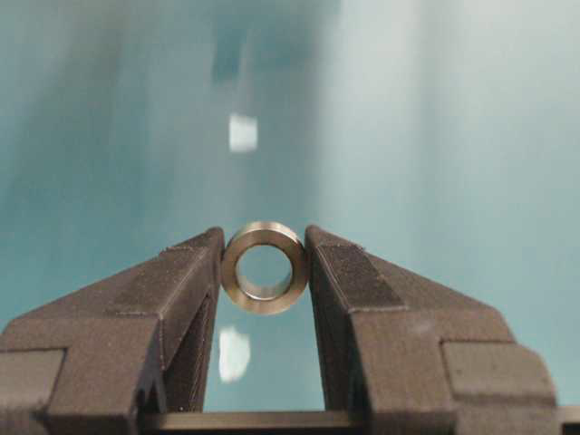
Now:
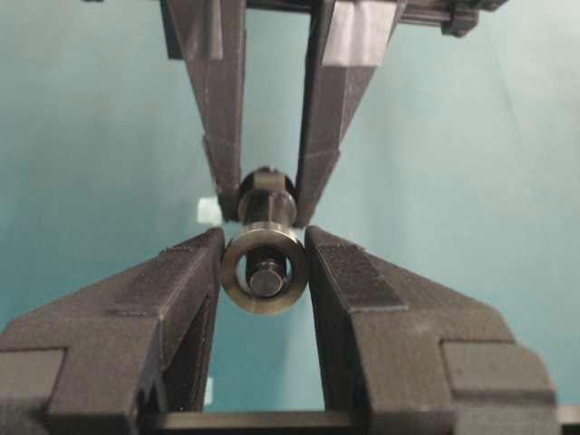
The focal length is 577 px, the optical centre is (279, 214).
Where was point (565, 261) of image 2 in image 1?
out of view
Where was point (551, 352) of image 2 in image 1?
out of view
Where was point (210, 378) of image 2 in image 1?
[257, 138]
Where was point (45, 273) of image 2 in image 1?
[92, 46]
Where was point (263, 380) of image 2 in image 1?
[307, 140]
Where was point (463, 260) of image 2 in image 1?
[509, 27]
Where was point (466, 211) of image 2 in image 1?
out of view
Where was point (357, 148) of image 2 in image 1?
out of view
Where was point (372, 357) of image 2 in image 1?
on the gripper
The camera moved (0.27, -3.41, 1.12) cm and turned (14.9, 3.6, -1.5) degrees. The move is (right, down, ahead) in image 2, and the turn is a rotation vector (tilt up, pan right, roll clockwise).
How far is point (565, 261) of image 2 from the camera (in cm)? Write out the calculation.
Same point in image 1: out of view, so can't triangulate
Depth by eye ≈ 28.3 cm
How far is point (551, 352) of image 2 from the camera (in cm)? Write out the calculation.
Same point in image 1: out of view, so can't triangulate
Depth by eye ≈ 25.5 cm
